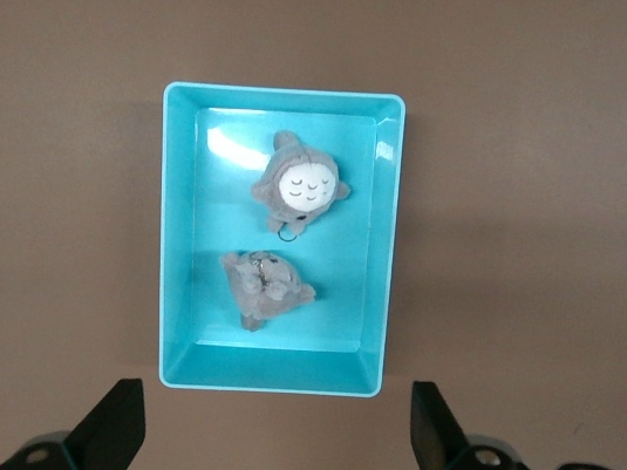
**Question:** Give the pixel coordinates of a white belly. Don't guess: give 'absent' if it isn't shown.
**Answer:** (x=302, y=188)

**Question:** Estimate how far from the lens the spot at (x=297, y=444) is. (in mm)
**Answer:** 609

